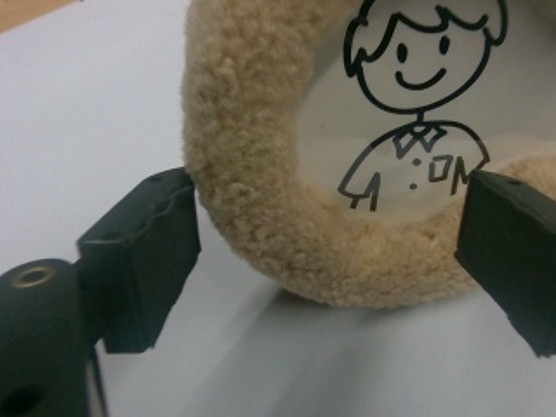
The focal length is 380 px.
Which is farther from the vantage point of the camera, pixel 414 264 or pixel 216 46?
pixel 414 264

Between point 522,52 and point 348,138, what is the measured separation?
52 millimetres

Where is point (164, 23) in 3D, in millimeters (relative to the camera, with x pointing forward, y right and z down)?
(260, -76, -125)

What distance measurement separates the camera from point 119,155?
0.603 feet

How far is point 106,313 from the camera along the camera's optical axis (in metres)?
0.075

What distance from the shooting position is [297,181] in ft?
0.318

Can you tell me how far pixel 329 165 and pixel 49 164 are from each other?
0.142 metres

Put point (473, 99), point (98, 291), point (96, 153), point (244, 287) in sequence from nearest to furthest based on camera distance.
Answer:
point (98, 291) < point (473, 99) < point (244, 287) < point (96, 153)

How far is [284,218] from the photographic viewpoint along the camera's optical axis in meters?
0.096

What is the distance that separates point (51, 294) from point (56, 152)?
146 millimetres

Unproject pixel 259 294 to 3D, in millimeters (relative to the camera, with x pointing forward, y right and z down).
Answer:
(139, -6, 32)

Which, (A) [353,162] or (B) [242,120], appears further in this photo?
(A) [353,162]

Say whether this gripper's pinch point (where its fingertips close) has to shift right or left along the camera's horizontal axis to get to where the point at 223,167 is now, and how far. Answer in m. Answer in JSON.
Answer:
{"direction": "left", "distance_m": 0.025}

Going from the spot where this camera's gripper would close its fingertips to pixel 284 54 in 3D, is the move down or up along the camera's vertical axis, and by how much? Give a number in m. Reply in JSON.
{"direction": "up", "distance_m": 0.028}

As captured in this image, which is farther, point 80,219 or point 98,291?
point 80,219

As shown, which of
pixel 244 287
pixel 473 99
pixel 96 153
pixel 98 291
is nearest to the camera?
pixel 98 291

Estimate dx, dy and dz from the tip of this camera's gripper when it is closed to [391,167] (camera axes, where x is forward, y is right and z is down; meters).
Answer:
(0.003, 0.022, -0.008)

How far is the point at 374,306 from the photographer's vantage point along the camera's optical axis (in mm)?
131

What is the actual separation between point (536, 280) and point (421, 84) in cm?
5.6

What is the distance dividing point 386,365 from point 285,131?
0.279ft

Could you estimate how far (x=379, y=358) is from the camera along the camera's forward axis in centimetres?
12.4

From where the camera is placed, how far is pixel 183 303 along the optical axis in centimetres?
13.8

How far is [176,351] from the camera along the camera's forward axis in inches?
5.02

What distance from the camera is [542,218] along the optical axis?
2.99 inches

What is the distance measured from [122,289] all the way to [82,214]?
10.4 centimetres

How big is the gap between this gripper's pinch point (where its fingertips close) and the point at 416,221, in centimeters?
3.7

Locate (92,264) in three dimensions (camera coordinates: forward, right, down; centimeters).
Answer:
(7.2, -3.4, 1.0)
